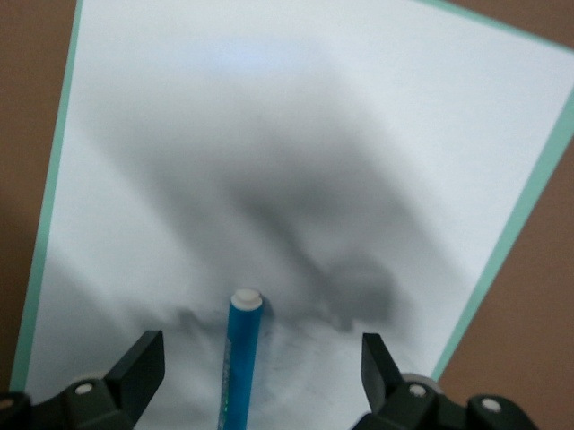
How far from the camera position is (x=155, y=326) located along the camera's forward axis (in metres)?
0.184

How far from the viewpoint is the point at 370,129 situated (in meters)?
0.155

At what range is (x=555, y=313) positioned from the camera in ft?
0.565

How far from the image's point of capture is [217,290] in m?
0.177

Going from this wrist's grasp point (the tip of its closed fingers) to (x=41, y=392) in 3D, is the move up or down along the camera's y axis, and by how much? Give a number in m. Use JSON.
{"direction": "down", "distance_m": 0.042}

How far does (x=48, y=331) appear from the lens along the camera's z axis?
18.8cm

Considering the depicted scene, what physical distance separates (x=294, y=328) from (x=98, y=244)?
109mm

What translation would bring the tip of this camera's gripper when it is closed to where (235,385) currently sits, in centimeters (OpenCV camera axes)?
(-1.7, 2.8, 1.4)

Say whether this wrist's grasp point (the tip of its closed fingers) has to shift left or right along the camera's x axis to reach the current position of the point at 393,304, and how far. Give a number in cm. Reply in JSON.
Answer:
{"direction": "right", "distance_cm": 6.3}

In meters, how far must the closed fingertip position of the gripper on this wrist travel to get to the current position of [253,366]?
0.026

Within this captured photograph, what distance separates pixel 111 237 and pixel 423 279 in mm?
157

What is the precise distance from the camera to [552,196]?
0.159 metres

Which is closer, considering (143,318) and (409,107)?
(409,107)

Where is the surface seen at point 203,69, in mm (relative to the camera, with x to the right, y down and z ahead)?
(-38, -65, 152)

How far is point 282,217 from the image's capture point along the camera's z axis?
16.6 centimetres

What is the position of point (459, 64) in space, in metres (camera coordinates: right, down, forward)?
(0.073, -0.065, 0.147)

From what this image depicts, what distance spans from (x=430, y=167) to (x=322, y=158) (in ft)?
0.162

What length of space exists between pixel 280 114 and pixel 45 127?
11.2 centimetres

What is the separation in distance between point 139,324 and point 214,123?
113 mm

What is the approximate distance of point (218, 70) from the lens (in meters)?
0.152

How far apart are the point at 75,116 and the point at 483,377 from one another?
0.798 ft

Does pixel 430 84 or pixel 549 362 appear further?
pixel 549 362

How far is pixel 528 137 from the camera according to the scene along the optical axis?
153 mm

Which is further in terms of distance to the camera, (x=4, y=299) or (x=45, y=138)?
(x=4, y=299)

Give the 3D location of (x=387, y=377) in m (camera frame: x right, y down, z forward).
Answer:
(0.033, 0.054, 0.116)
